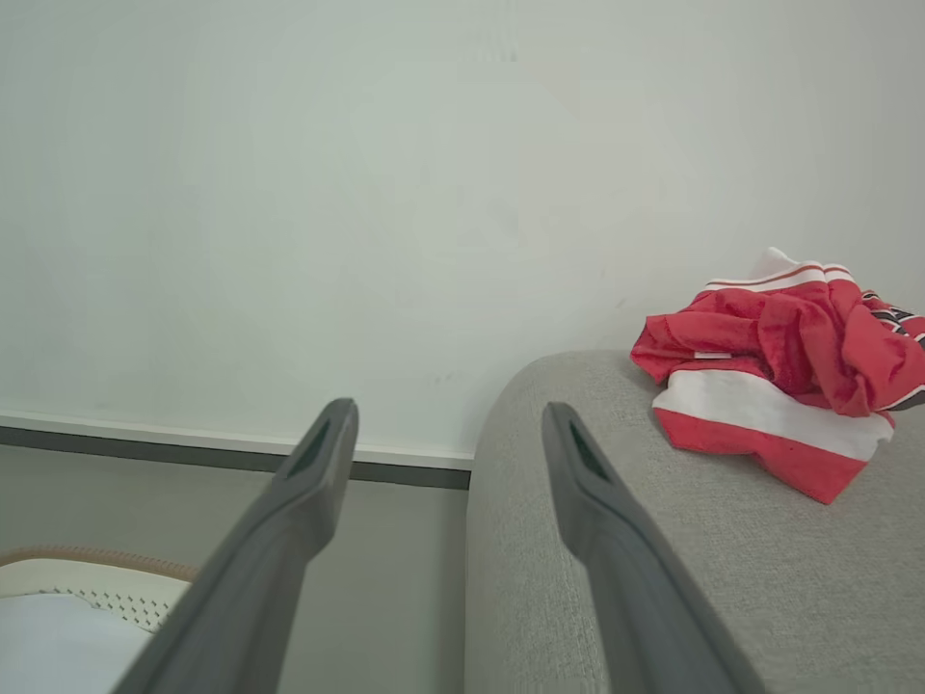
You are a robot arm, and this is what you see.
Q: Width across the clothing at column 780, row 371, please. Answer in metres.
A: About 0.191 m, judging by the image.
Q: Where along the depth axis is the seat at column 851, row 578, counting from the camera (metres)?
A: I'd estimate 0.235 m.
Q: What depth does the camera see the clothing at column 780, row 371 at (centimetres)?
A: Looks like 30.0 cm.
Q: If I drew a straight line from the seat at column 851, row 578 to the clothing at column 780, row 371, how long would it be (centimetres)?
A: Around 12.8 cm.
